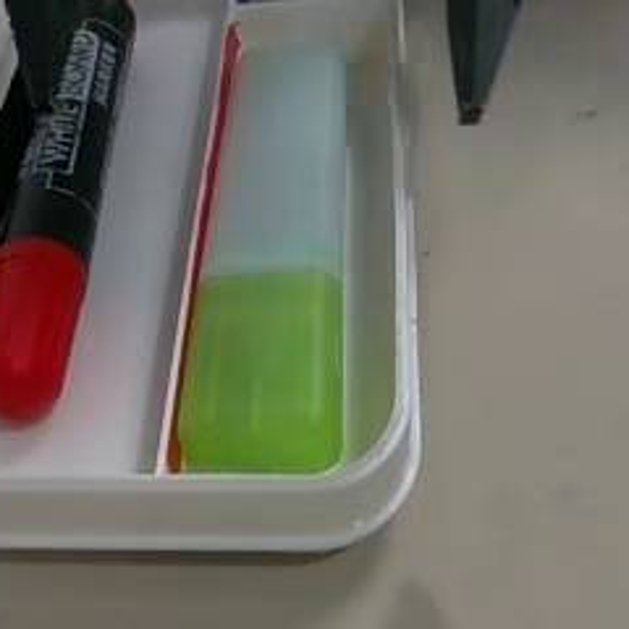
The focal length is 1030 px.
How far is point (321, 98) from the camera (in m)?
0.20
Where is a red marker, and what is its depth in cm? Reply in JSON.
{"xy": [38, 266], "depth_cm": 18.2}
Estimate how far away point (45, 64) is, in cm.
18.9
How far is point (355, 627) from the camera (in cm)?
14.4
